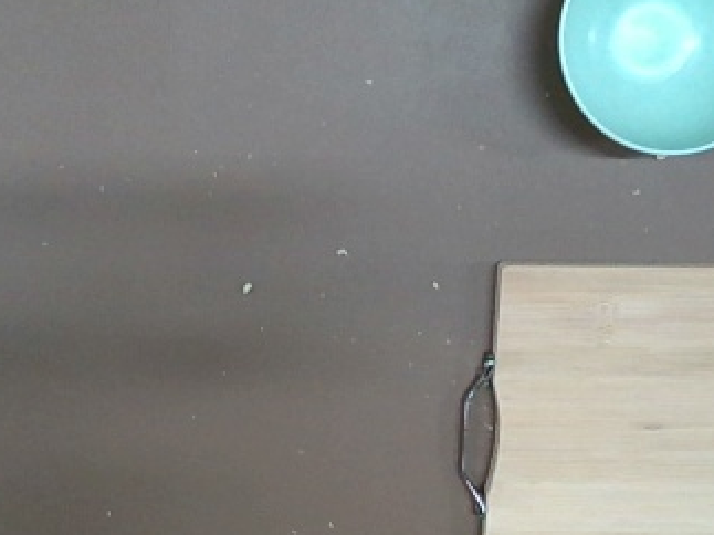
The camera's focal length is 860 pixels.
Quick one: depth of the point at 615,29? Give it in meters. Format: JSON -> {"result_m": 0.518}
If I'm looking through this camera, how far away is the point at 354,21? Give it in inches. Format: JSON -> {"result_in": 20.8}
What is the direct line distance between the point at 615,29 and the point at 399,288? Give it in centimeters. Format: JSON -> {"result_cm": 20.5}
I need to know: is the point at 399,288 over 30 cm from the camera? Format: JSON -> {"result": true}
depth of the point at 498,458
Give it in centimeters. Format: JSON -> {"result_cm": 57.4}
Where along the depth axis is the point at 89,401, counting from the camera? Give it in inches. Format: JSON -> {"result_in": 22.7}
